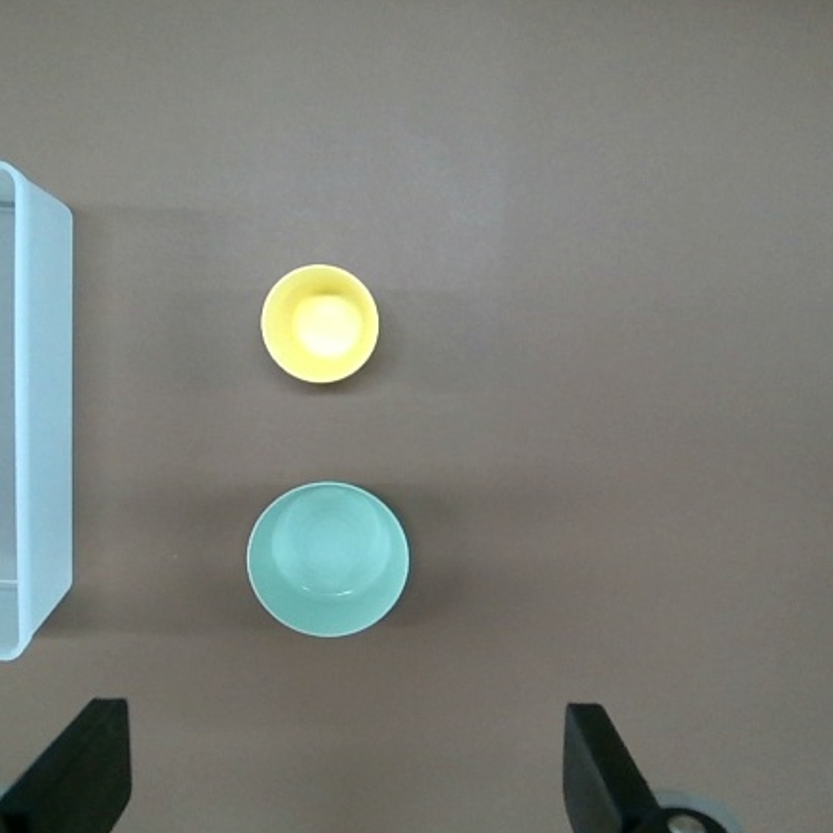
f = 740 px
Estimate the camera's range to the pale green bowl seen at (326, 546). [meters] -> roughly 0.594 m
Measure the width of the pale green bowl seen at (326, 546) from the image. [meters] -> roughly 0.123 m
